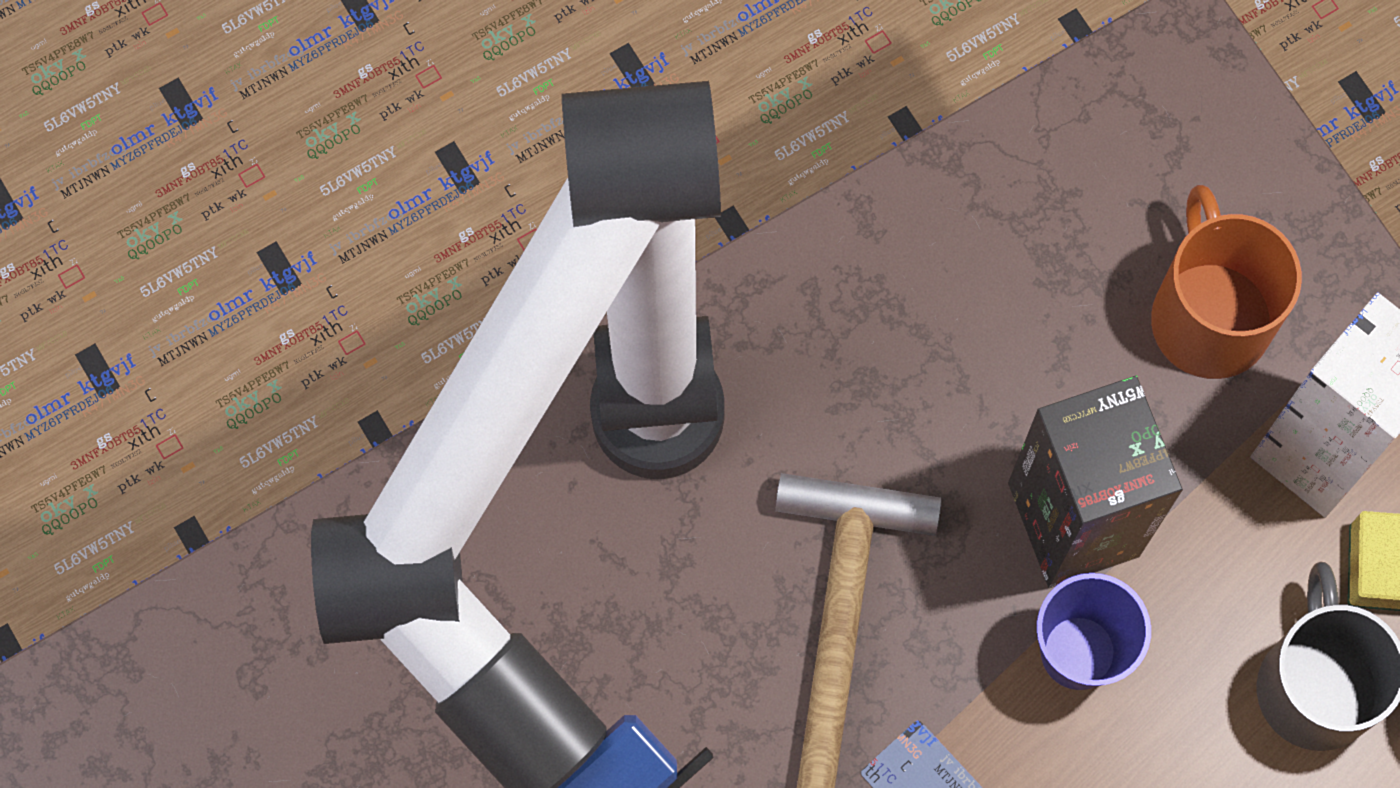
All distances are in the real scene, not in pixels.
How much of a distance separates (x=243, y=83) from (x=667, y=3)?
422 millimetres

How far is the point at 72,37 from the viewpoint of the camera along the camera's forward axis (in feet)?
9.53

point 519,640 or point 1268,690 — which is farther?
point 1268,690

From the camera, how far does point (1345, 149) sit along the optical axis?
9.407 feet

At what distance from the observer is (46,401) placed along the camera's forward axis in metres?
2.80

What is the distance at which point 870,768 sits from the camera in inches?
77.98

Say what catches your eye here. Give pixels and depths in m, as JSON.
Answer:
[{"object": "mug", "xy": [1329, 671], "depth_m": 1.994}, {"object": "cup", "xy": [1092, 631], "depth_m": 2.002}]

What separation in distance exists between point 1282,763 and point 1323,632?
93mm

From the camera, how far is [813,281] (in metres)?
2.07

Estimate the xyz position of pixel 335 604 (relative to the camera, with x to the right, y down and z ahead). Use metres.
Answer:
(-0.196, 0.113, 1.592)

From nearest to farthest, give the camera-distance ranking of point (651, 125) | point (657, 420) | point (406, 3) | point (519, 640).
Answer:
1. point (651, 125)
2. point (519, 640)
3. point (657, 420)
4. point (406, 3)

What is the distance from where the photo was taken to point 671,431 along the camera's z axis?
6.538 feet

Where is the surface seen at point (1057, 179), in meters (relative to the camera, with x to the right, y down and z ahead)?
(0.253, -0.152, 2.094)

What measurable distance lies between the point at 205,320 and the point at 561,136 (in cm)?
38.5

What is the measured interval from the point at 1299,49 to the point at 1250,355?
0.96 metres

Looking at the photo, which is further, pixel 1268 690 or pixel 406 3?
pixel 406 3

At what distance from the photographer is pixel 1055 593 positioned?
1930mm

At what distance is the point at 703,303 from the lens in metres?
2.07
